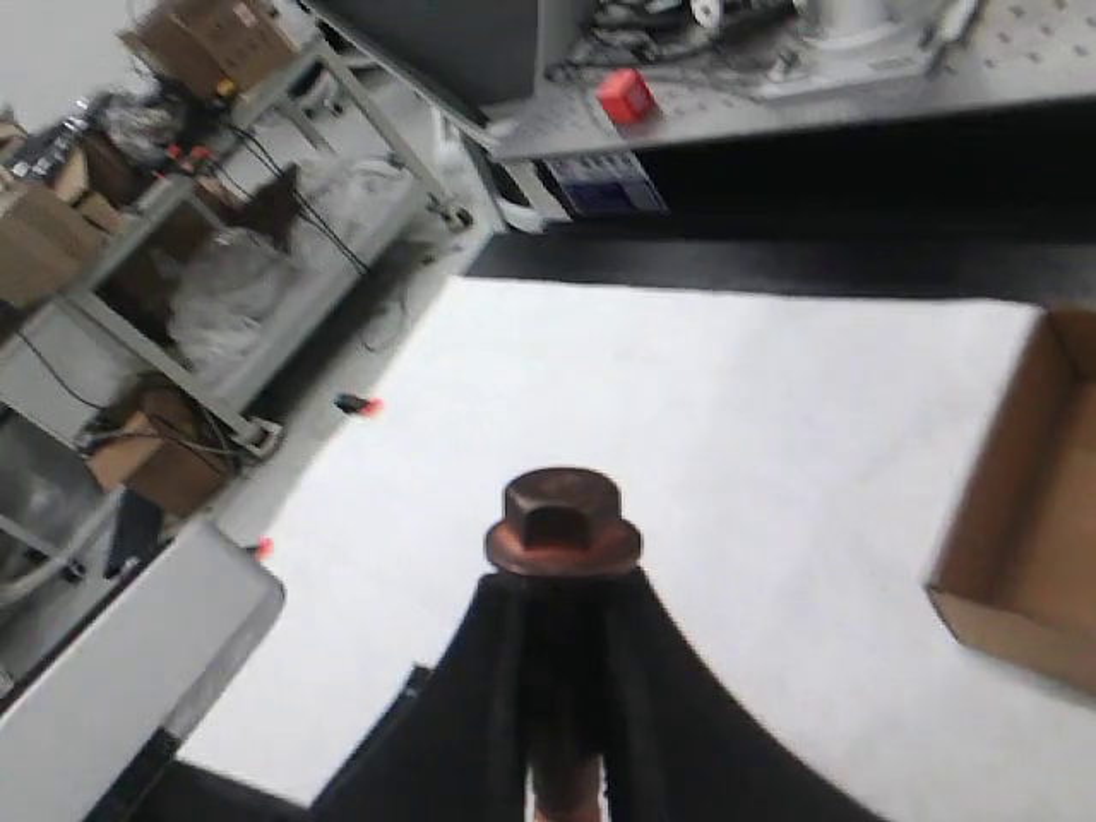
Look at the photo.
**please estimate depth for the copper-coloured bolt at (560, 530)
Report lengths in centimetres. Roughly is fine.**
10

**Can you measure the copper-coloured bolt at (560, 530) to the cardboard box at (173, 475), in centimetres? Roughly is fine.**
244

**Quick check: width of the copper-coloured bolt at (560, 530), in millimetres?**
16

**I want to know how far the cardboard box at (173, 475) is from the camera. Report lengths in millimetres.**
2299

